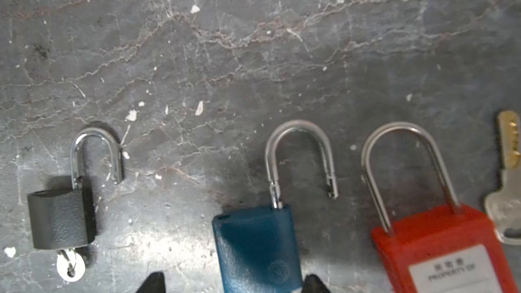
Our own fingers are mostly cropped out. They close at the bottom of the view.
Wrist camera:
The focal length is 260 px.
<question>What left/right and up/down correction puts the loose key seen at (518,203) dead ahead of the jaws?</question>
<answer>4.7 inches right / 0.6 inches up</answer>
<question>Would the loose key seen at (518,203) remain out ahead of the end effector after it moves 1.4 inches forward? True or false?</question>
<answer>false</answer>
